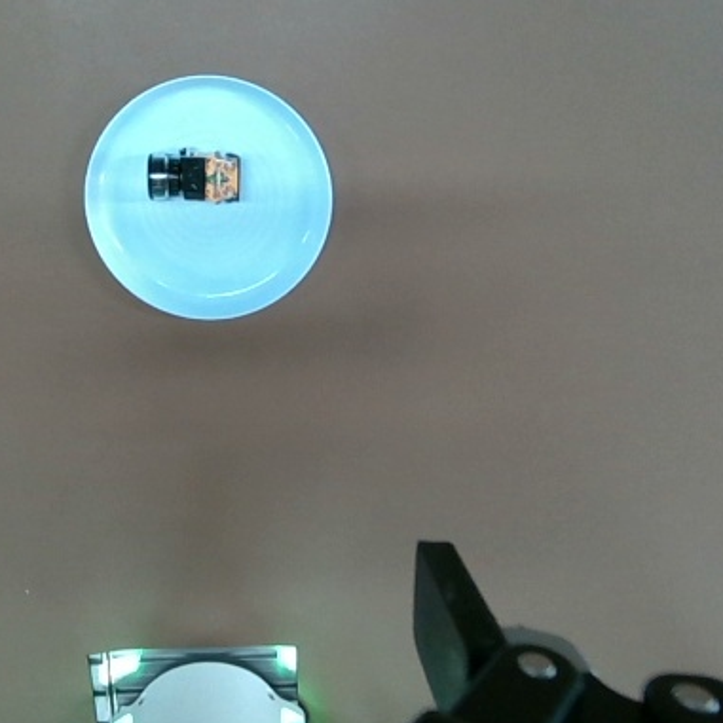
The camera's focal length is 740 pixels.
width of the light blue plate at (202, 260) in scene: 18 cm.
